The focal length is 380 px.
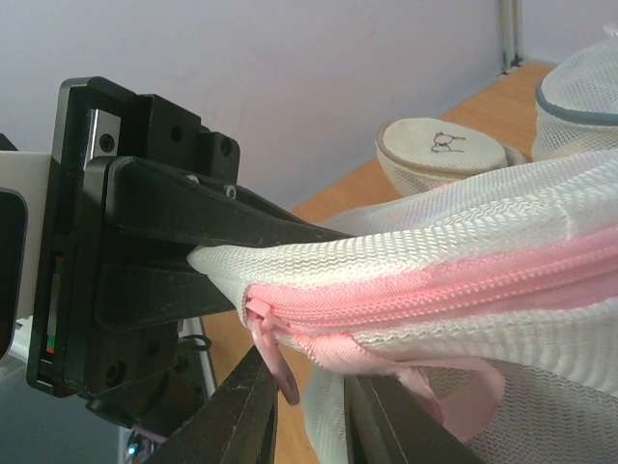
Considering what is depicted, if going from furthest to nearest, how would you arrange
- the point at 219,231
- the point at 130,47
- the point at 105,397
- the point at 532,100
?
the point at 532,100
the point at 130,47
the point at 105,397
the point at 219,231

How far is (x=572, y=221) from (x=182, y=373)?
494mm

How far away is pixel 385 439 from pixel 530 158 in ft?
1.76

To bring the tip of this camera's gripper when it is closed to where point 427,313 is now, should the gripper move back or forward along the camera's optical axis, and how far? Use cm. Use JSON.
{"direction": "back", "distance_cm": 2.9}

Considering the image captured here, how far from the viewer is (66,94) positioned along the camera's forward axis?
11.6 cm

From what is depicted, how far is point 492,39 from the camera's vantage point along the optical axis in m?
0.68

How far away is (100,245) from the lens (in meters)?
0.11

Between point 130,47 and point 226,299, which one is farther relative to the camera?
point 130,47

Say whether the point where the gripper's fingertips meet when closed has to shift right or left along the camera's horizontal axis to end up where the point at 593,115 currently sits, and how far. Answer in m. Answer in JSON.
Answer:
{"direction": "right", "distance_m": 0.260}

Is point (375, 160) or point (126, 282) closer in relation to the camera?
point (126, 282)

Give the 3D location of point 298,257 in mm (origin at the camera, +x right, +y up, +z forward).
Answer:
(-1, -6, 78)

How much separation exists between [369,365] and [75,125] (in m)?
0.11

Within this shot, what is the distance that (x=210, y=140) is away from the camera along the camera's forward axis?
0.15 metres

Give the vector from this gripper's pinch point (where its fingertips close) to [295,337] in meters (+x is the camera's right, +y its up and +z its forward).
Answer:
(-0.003, 0.012, -0.017)

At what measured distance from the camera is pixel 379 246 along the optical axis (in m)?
0.07

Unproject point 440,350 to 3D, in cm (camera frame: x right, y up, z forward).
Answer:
(2.6, -2.3, 7.2)

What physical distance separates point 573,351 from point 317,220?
533mm

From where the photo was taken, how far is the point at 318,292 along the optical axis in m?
0.07

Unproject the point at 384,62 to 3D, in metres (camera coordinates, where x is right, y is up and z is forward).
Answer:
(0.131, 0.277, 0.629)

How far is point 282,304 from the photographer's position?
7.7 cm

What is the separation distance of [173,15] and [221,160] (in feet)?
1.43

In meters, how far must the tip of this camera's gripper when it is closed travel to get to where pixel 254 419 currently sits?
0.03

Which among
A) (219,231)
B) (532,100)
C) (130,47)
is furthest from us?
(532,100)

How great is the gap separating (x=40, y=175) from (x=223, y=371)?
1.334 feet

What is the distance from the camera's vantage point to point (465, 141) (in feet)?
1.58

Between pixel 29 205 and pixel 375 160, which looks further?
pixel 375 160

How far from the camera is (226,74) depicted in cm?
54.9
